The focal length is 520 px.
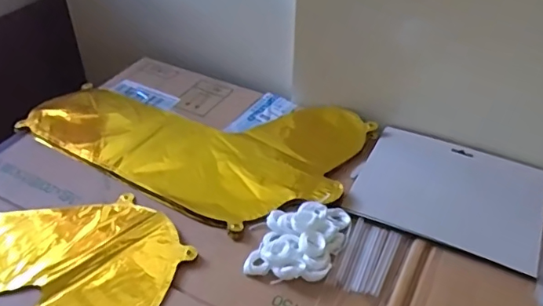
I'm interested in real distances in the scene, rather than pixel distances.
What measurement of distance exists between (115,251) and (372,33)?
0.428 meters

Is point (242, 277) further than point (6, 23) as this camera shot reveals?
No

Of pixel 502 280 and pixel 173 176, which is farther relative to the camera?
pixel 173 176

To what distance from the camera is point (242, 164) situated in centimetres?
59.0

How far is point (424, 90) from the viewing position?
70.8 centimetres

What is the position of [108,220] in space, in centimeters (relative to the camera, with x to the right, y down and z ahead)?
(-16.3, 6.7, 51.7)

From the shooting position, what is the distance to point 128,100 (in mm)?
698

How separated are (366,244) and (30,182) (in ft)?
1.226

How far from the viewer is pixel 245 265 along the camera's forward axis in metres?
0.479

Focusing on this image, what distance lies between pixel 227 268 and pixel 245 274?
1.9cm

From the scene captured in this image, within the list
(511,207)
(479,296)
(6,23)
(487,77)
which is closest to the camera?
(479,296)

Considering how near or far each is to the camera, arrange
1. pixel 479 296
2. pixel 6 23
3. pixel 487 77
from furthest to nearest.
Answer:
pixel 6 23 > pixel 487 77 > pixel 479 296

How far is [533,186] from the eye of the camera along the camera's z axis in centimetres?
57.7

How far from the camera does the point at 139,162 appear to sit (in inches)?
23.54

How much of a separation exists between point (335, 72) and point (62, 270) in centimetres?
41.7

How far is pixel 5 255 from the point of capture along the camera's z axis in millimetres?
485

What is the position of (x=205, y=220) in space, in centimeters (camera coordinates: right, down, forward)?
(-6.7, 7.0, 53.0)

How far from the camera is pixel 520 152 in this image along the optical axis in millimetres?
680

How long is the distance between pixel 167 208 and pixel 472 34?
45.4 centimetres

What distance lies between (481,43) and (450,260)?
325 mm

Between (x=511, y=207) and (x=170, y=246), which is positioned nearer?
(x=170, y=246)

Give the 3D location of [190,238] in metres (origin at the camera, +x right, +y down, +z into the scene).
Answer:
(-0.079, 0.084, 0.504)

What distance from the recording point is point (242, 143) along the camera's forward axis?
62.3 cm
